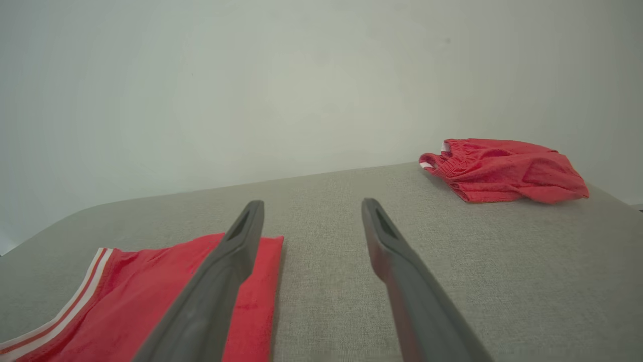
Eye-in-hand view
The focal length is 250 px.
Weighing the spot at pixel (116,205) against the spot at pixel (135,291) for camera distance, the nearer is the spot at pixel (135,291).
From the spot at pixel (81,56) to the spot at pixel (135,291) it is 700 mm.
Relative to the spot at pixel (556,190), the spot at pixel (81,56) is further back by 291 mm.
Relative to the camera, the spot at pixel (81,46) sits at a depth of 559 mm.
